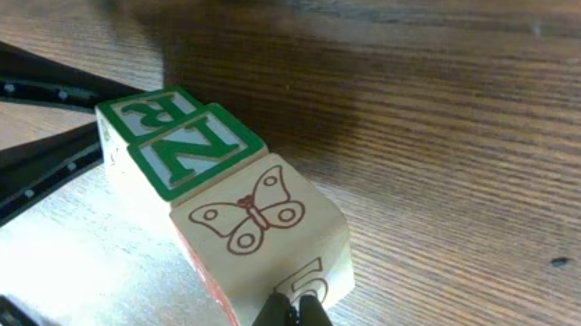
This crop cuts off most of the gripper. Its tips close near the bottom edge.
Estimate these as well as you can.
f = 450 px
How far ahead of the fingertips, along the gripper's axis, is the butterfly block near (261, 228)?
1.0 cm
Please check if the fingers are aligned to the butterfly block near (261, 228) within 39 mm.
Yes
